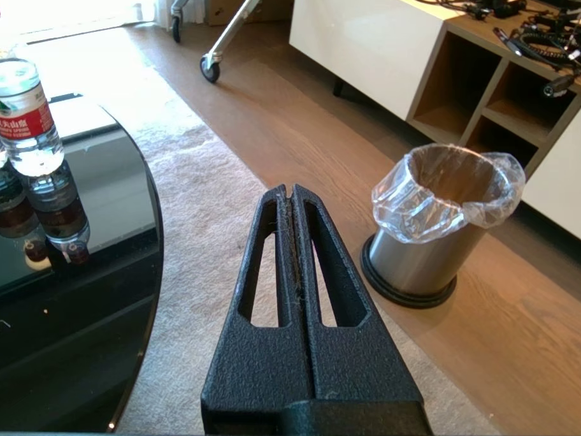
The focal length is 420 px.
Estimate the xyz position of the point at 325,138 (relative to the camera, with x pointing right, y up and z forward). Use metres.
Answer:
(0.110, 0.260, 1.406)

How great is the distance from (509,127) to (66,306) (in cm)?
105.7

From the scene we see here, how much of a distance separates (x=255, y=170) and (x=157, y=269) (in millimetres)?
848

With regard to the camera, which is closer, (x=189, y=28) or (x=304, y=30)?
(x=304, y=30)

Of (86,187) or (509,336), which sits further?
(509,336)

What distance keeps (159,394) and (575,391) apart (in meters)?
0.824

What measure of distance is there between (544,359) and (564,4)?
90.3cm

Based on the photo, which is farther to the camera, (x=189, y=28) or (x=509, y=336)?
(x=189, y=28)

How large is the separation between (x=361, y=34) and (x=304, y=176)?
0.493m

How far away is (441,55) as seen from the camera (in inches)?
45.55

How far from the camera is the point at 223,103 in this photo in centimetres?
148.2

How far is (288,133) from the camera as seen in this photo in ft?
4.597

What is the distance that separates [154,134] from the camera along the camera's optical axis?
51.36 inches

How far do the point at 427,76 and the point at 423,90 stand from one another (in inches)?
1.62

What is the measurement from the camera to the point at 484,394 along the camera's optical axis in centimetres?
85.3

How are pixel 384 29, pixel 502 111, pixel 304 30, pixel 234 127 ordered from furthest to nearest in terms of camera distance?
pixel 304 30 → pixel 234 127 → pixel 384 29 → pixel 502 111

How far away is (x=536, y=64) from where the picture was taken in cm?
95.2

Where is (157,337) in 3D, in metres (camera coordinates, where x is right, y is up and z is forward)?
(-0.276, -0.247, 0.837)

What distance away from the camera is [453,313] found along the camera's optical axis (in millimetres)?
979

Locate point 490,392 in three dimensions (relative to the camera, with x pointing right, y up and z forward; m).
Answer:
(0.393, -0.346, 0.858)

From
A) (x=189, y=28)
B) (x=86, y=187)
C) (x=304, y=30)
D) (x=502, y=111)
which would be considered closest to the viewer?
(x=86, y=187)

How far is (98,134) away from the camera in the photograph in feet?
1.824

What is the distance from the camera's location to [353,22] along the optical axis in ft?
4.420
